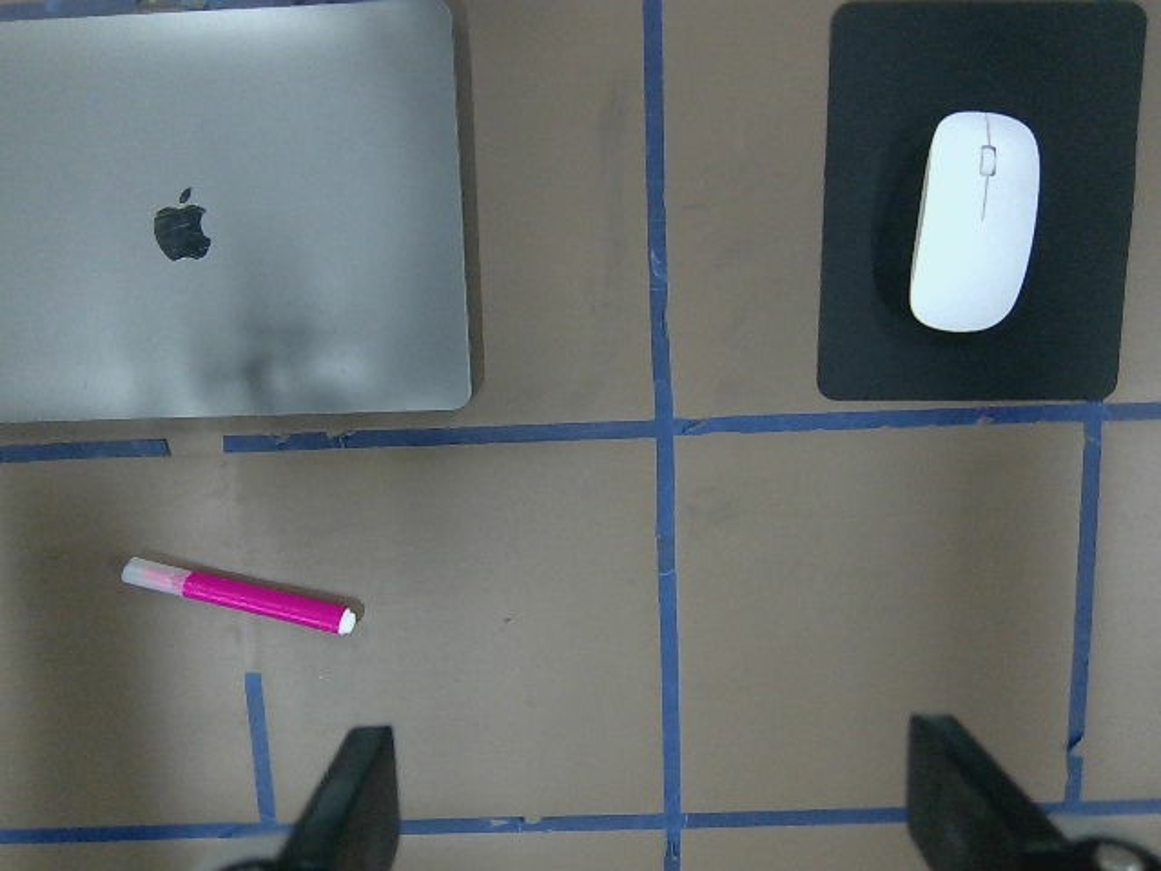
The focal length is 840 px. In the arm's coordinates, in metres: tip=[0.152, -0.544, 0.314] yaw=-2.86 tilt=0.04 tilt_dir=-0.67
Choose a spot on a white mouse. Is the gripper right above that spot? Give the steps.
White mouse: at (982, 182)
Where the gripper would land: (621, 493)
Offset right in the image ≈ 0.185 m
Offset up in the image ≈ 0.160 m
Image right, in the arm's axes = (cos(yaw), sin(yaw)) = (cos(-2.86), sin(-2.86)) = (-0.961, -0.278)
Image up, in the arm's axes = (-sin(yaw), cos(yaw)) = (0.278, -0.961)
Move = offset right × image right + offset up × image up = 0.185 × (-0.961, -0.278) + 0.160 × (0.278, -0.961) = (-0.133, -0.205) m
Goal = tip + move = (0.152, -0.544) + (-0.133, -0.205) = (0.019, -0.749) m
Length of the move = √((-0.133)² + (-0.205)²) = 0.244 m
Lined up (within 0.02 m)? 0.244 ≥ 0.02, so no
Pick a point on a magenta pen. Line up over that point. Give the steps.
Magenta pen: at (283, 606)
Where the gripper would land: (621, 493)
Offset right in the image ≈ -0.195 m
Offset up in the image ≈ -0.062 m
Image right, in the arm's axes = (cos(yaw), sin(yaw)) = (cos(-2.86), sin(-2.86)) = (-0.961, -0.278)
Image up, in the arm's axes = (-sin(yaw), cos(yaw)) = (0.278, -0.961)
Move = offset right × image right + offset up × image up = -0.195 × (-0.961, -0.278) + (-0.062) × (0.278, -0.961) = (0.170, 0.114) m
Goal = tip + move = (0.152, -0.544) + (0.170, 0.114) = (0.322, -0.430) m
Length of the move = √(0.170² + 0.114²) = 0.205 m
Lined up to begin with (within 0.02 m)? 0.205 ≥ 0.02, so no
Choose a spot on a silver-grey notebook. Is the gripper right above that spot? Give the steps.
Silver-grey notebook: at (231, 204)
Where the gripper would land: (621, 493)
Offset right in the image ≈ -0.206 m
Offset up in the image ≈ 0.163 m
Image right, in the arm's axes = (cos(yaw), sin(yaw)) = (cos(-2.86), sin(-2.86)) = (-0.961, -0.278)
Image up, in the arm's axes = (-sin(yaw), cos(yaw)) = (0.278, -0.961)
Move = offset right × image right + offset up × image up = -0.206 × (-0.961, -0.278) + 0.163 × (0.278, -0.961) = (0.243, -0.099) m
Goal = tip + move = (0.152, -0.544) + (0.243, -0.099) = (0.395, -0.643) m
Length of the move = √(0.243² + (-0.099)²) = 0.262 m
Lined up (within 0.02 m)? 0.262 ≥ 0.02, so no
